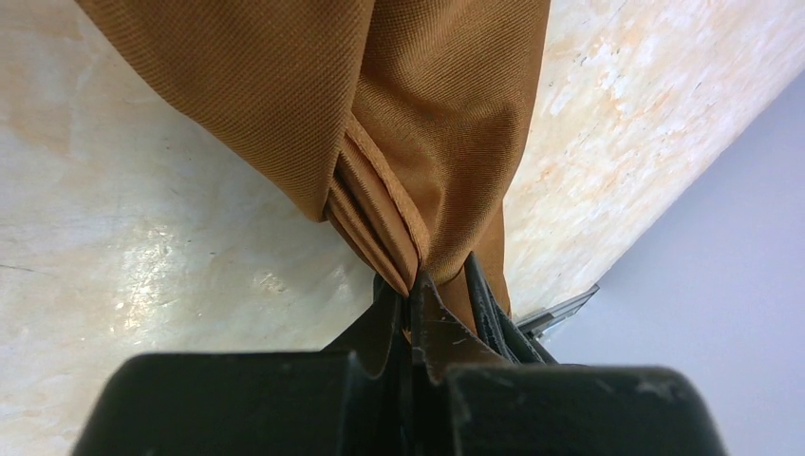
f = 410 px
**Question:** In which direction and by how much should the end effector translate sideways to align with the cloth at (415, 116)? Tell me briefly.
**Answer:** My estimate is 2 mm to the right.

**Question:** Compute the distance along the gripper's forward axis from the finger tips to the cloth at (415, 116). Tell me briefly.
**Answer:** 24 mm or so.

